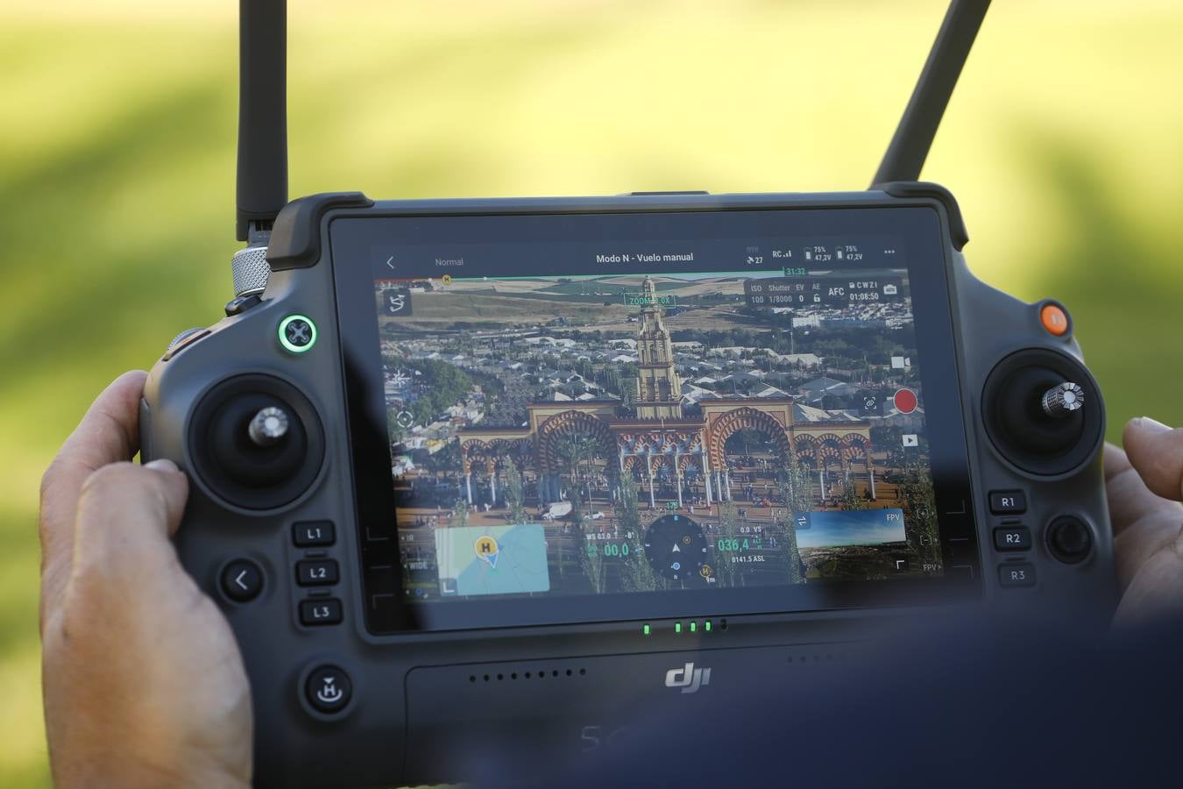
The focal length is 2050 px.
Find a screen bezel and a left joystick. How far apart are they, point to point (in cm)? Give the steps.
Screen bezel: pixel (651, 603), depth ≈ 55.1 cm
Left joystick: pixel (256, 441), depth ≈ 53.4 cm
Gap in the image plane ≈ 11.2 cm
Depth gap = 55.1 - 53.4 = 1.7 cm
Distance = √(gap in the image plane² + depth gap²) = √(11.2² + 1.7²) = 11.3 cm
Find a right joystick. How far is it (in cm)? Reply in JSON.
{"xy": [1043, 412], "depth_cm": 58.1}
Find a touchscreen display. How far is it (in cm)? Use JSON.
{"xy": [653, 414], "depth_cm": 55.7}
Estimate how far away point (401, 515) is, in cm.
54.1
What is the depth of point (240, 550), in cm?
53.5
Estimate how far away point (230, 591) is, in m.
0.530
